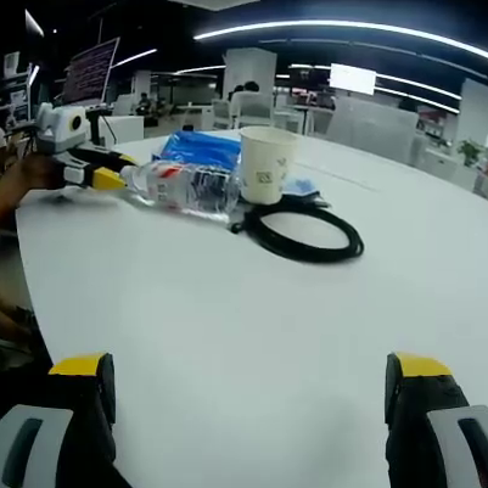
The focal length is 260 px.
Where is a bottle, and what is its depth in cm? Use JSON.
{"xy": [170, 184], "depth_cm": 29.9}
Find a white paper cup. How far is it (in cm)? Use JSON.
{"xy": [265, 146], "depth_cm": 26.7}
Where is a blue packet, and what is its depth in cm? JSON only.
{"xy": [188, 146], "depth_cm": 37.6}
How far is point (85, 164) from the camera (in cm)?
30.1
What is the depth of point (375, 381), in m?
0.137
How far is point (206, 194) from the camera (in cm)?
29.9
